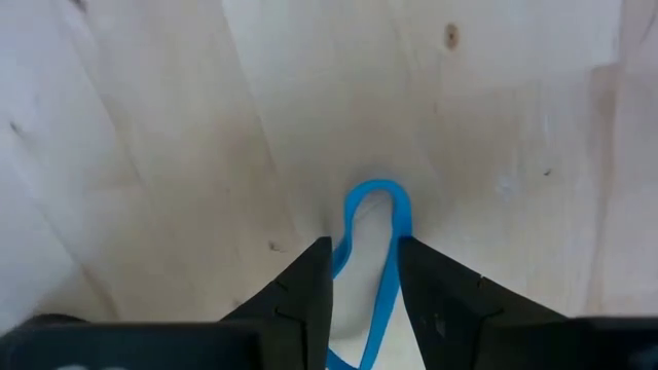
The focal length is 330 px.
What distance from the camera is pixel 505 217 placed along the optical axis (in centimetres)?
9.6

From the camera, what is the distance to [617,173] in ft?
0.286

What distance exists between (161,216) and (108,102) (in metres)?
0.039

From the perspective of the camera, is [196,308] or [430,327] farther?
[196,308]

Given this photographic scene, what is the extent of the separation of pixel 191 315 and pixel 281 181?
0.230ft

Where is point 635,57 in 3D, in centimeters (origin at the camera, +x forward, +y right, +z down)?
(7.7, 7.1, -3.1)

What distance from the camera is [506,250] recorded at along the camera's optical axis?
0.329 ft

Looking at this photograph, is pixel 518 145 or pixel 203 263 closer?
pixel 518 145

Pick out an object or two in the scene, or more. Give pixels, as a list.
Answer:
- blue rubber band (375, 220)

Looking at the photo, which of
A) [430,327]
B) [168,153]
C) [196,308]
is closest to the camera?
[430,327]

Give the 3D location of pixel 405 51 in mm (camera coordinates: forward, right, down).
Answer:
(83, 18, -34)

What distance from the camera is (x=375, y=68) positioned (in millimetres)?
85

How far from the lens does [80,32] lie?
92 millimetres

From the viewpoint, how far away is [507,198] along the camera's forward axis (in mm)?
94

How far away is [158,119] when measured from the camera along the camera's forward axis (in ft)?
0.325

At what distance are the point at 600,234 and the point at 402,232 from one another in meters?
0.056

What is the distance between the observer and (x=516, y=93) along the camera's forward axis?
0.083m

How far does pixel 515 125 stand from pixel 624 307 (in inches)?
2.78
